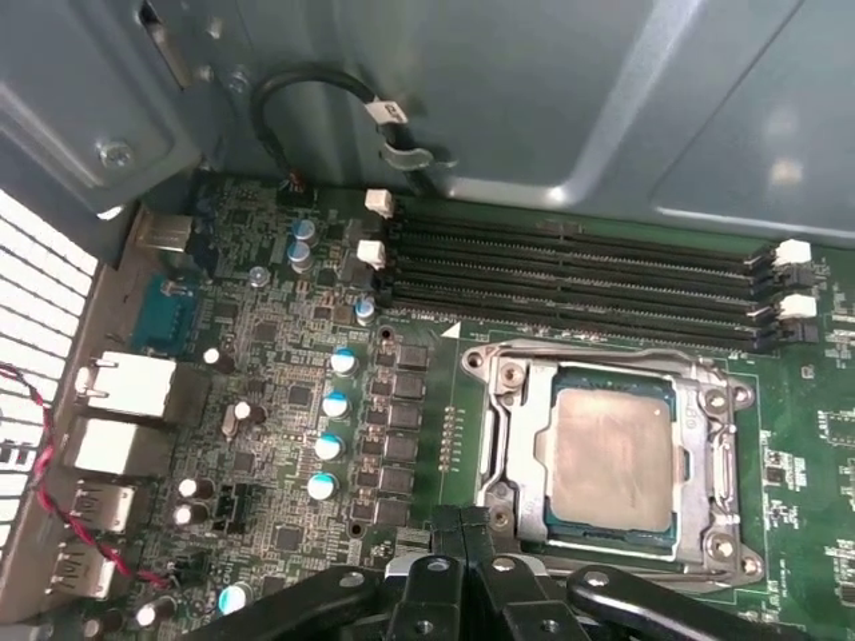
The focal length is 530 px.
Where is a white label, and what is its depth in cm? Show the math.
Pixel: (388, 112)
Endpoints: (369, 113), (403, 111)
Span in the image = √((403 − 369)² + (113 − 111)²) = 34 px
Real span ≈ 1.1 cm
Depth = focal length × real span ÷ span in the image = 530 × 1.1 ÷ 34 = 17.1 cm
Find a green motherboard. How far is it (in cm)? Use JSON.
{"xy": [281, 327], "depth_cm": 18.9}
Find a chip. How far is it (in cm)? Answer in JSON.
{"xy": [298, 394], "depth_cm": 18.2}
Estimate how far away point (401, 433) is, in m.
0.18
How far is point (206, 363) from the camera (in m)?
0.18
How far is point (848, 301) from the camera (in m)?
0.20
